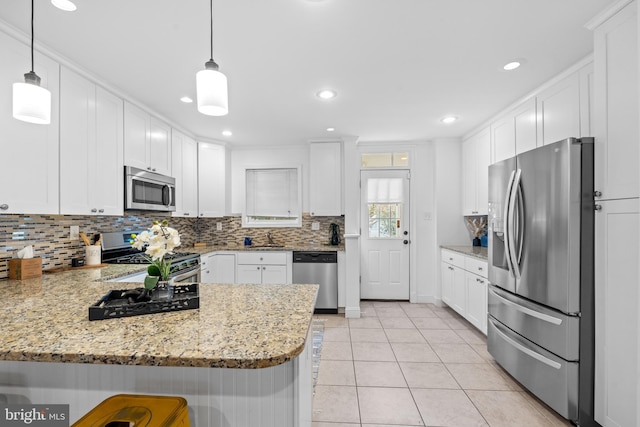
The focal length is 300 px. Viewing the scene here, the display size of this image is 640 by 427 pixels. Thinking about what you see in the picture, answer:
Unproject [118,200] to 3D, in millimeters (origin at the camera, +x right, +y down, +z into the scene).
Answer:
(-1786, -115, 2617)

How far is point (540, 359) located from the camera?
2.00m

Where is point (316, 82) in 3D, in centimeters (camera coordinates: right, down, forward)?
(-3, -109, 246)

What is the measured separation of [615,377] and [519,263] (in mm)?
781

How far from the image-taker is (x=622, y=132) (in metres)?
1.60

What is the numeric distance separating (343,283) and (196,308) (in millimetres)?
2924

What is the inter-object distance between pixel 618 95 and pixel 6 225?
390 cm

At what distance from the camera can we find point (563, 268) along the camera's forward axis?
5.97ft

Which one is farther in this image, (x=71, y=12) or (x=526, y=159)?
(x=526, y=159)

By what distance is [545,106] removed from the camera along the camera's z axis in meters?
2.49

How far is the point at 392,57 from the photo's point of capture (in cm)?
208

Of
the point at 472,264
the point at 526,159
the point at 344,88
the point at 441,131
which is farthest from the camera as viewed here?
the point at 441,131

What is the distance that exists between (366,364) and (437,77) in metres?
2.52

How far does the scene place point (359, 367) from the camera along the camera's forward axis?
8.48ft

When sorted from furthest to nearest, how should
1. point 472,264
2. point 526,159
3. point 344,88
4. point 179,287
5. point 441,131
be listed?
point 441,131 → point 472,264 → point 344,88 → point 526,159 → point 179,287

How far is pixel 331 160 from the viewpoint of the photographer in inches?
166

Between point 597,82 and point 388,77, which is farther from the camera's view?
point 388,77

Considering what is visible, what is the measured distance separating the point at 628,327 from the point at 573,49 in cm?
177

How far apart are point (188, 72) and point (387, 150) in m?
3.11

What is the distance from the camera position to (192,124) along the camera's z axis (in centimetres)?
358

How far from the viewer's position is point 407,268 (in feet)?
15.0

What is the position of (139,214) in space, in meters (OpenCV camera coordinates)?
(-2.04, 0.01, 3.33)
